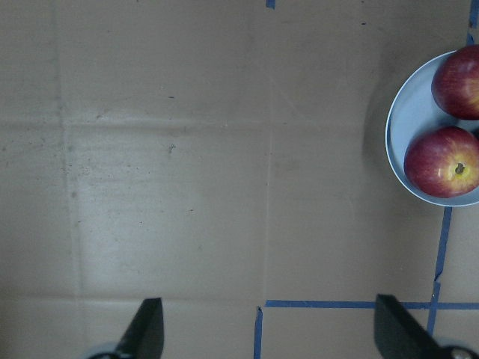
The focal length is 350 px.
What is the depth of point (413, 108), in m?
0.412
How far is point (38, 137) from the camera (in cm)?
42.2
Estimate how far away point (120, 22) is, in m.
0.398
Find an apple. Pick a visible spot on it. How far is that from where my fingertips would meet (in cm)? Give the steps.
Where the fingertips would meet: pixel (267, 307), depth ≈ 16.0 cm
Apple: pixel (441, 160), depth ≈ 36.1 cm
Forward = object depth − fingertip depth = 36.1 − 16.0 = 20.1 cm
Right of the fingertips ≈ 19.6 cm
Down from the fingertips ≈ -7.8 cm
Straight-line distance = √(forward² + right² + down²) = √(20.1² + 19.6² + (-7.8)²) = 29.1 cm
